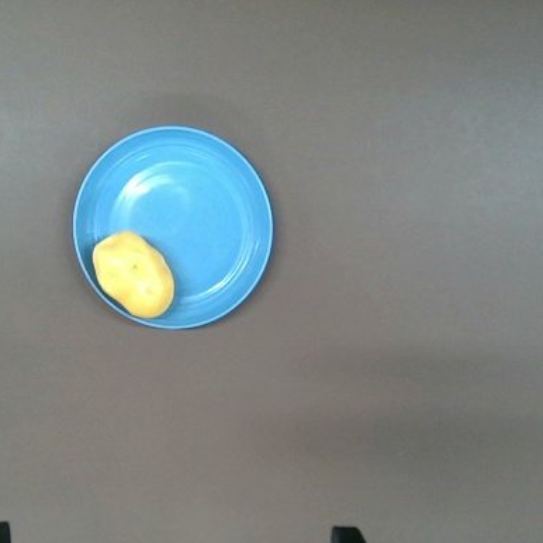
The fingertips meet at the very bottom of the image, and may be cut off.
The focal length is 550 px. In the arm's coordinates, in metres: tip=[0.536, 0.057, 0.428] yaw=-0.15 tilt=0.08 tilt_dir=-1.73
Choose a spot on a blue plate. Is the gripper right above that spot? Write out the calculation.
Blue plate: at (177, 186)
Spot straight below the gripper: (197, 320)
Error right in the picture ≈ -0.018 m
Error up in the picture ≈ 0.138 m
Picture right, in the arm's axes = (cos(yaw), sin(yaw)) = (cos(-0.15), sin(-0.15)) = (0.989, -0.149)
Picture up, in the arm's axes = (-sin(yaw), cos(yaw)) = (0.149, 0.989)
Move = error right · picture right + error up · picture up = -0.018 · (0.989, -0.149) + 0.138 · (0.149, 0.989) = (0.003, 0.139) m
Goal = tip + move = (0.536, 0.057) + (0.003, 0.139) = (0.539, 0.196) m
Length of the move = √(0.003² + 0.139²) = 0.139 m
Lined up (within 0.02 m)? 0.139 ≥ 0.02, so no
